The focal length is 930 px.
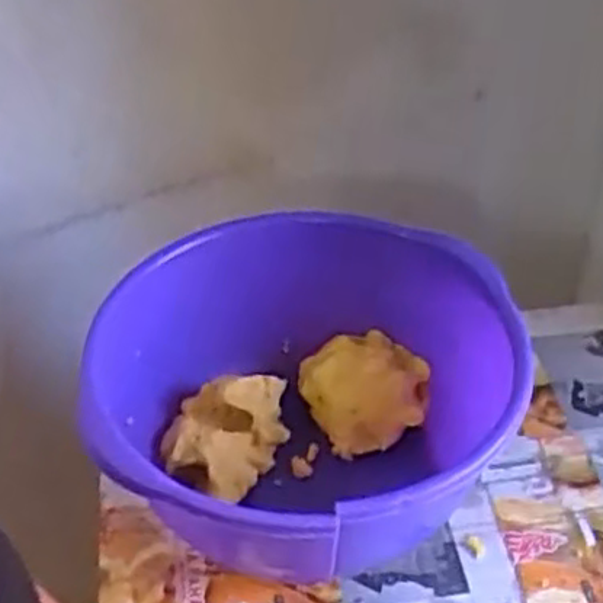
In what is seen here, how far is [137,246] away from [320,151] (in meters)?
0.257

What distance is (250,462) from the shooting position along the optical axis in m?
0.826

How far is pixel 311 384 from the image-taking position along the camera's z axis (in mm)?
854

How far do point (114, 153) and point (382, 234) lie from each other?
0.363m

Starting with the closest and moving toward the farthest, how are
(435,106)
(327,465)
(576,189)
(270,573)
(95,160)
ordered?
(270,573)
(327,465)
(95,160)
(435,106)
(576,189)

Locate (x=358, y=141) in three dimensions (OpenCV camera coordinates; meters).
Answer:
(0.070, -0.197, 1.135)

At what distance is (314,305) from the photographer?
36.26 inches

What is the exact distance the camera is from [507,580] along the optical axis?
762mm

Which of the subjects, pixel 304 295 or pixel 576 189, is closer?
pixel 304 295

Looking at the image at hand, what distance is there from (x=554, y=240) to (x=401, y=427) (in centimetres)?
92.7

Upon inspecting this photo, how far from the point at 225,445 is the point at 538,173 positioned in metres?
0.923

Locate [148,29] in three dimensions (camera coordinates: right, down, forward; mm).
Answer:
(-179, -320, 1100)

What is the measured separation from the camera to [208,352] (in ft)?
3.136

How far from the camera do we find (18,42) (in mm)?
883

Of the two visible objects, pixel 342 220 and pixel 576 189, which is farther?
pixel 576 189

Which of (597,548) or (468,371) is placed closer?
(597,548)

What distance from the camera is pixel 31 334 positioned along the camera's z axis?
3.446 feet

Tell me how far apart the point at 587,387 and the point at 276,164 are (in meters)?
0.491

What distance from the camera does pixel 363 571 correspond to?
0.739m

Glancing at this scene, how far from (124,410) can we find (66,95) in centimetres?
33.8

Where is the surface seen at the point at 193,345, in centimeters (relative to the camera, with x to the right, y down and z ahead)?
(-10.8, 4.4, 95.0)

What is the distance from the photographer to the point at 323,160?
3.836 feet

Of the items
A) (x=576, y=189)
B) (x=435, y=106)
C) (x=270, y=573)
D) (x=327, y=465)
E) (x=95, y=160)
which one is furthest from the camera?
(x=576, y=189)
